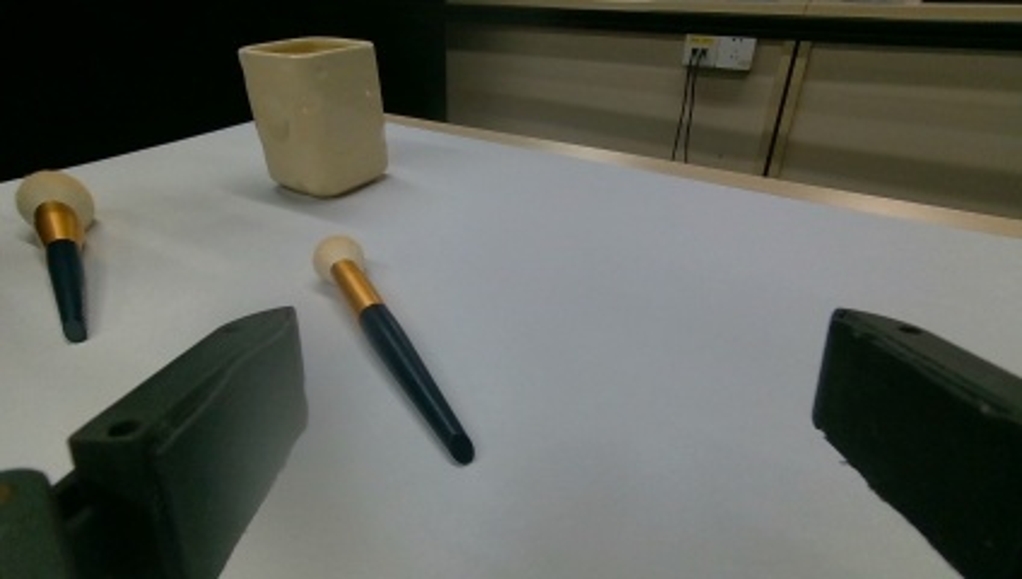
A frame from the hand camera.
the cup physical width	9.6 centimetres
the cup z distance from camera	36.8 centimetres
